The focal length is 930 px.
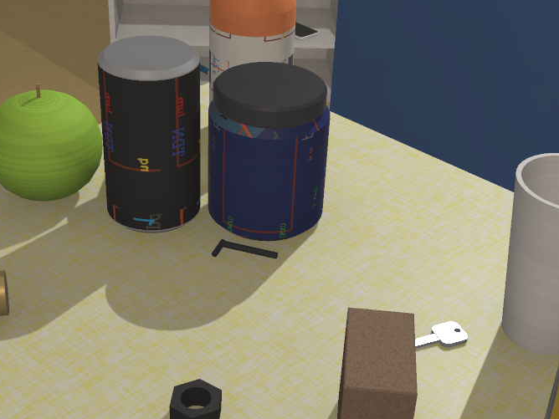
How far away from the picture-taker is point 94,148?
2.146 ft

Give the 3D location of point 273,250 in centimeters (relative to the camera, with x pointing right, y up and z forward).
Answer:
(-0.4, -2.8, 63.4)

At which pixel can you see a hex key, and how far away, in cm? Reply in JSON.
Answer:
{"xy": [243, 249], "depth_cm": 63.0}

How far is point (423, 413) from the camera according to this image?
509 mm

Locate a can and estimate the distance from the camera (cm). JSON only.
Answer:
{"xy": [151, 132], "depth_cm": 59.9}

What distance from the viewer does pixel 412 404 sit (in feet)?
1.41

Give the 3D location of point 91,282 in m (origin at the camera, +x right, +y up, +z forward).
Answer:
(-0.120, -0.047, 0.596)

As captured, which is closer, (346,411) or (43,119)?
(346,411)

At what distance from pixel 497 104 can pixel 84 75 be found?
181.6cm

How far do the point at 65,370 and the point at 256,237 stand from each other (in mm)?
168

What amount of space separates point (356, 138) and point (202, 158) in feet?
0.44

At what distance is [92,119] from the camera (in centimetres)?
66.1

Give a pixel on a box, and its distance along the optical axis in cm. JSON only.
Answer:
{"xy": [378, 366], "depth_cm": 44.2}

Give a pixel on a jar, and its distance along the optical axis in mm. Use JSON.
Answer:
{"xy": [267, 150], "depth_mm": 598}

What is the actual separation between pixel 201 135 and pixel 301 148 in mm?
184

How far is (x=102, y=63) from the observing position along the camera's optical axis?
593mm

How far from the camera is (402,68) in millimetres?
946

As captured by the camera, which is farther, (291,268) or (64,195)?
(64,195)

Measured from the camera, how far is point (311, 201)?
0.64 metres

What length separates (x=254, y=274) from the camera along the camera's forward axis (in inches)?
24.02
